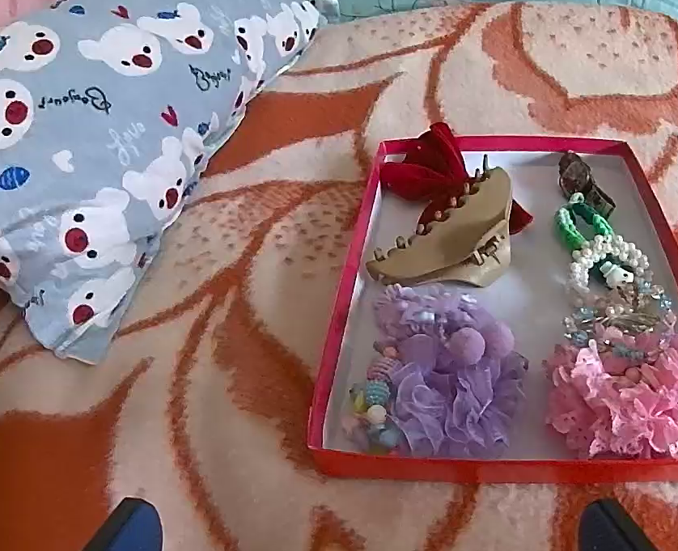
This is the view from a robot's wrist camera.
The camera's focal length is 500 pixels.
From where this photo was taken, how far away is the red tray at (x=523, y=464)? Measure in m.
Answer: 0.192 meters
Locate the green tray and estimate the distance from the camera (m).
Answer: No green tray in view
